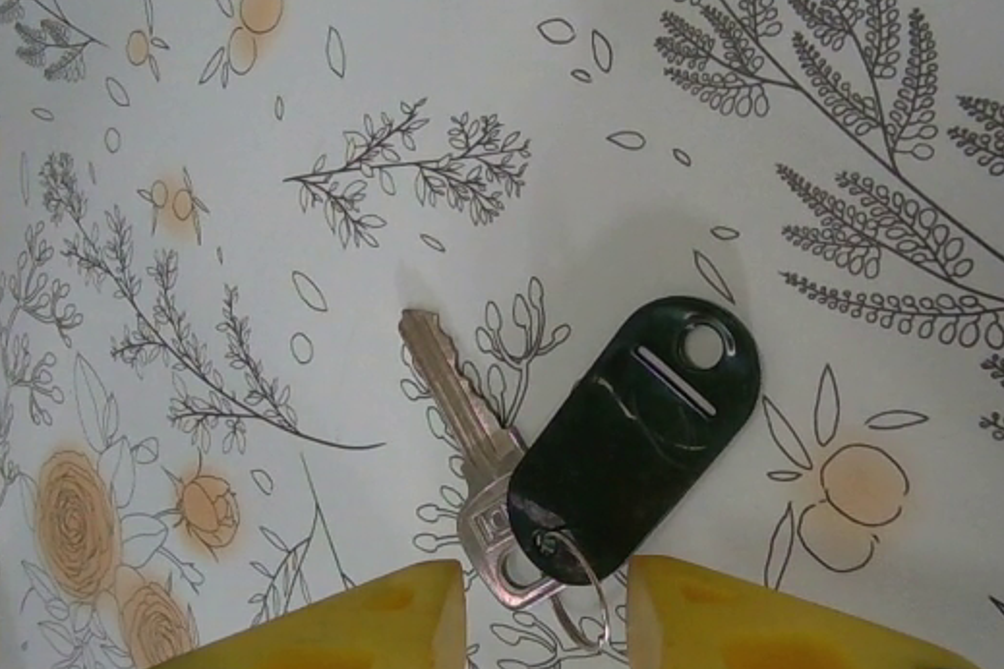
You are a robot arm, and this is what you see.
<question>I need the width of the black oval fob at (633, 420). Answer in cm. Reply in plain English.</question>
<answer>The real width of the black oval fob at (633, 420) is roughly 2.2 centimetres.</answer>
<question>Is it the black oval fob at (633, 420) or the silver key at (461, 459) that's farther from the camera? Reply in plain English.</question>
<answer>Of the black oval fob at (633, 420) and the silver key at (461, 459), the one farther from the camera is the silver key.</answer>
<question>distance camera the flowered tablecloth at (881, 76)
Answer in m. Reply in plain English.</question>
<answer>From where the picture was taken, the flowered tablecloth at (881, 76) is about 0.093 metres away.</answer>
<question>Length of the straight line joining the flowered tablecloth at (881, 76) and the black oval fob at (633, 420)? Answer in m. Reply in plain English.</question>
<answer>The actual distance between the flowered tablecloth at (881, 76) and the black oval fob at (633, 420) is close to 0.055 metres.</answer>
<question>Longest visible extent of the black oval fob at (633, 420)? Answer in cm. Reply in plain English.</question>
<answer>Physically, the black oval fob at (633, 420) is about 4.8 centimetres in length.</answer>
